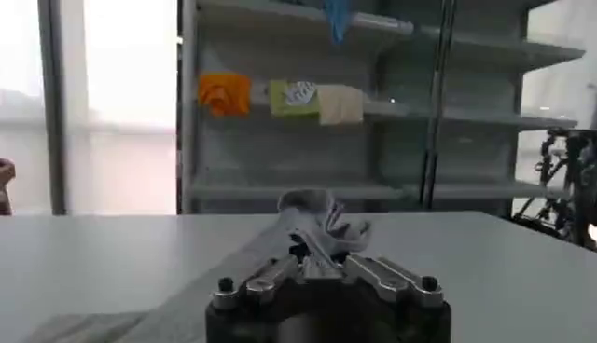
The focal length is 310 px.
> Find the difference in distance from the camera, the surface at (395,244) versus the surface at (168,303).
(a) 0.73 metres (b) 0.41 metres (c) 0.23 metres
c
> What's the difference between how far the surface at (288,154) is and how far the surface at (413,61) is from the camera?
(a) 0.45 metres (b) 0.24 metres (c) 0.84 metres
b
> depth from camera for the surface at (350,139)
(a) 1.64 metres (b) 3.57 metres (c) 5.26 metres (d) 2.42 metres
a
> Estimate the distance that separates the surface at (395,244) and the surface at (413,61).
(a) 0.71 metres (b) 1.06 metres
b
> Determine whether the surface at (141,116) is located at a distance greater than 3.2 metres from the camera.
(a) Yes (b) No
b
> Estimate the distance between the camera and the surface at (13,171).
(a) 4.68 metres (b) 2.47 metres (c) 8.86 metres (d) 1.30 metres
d
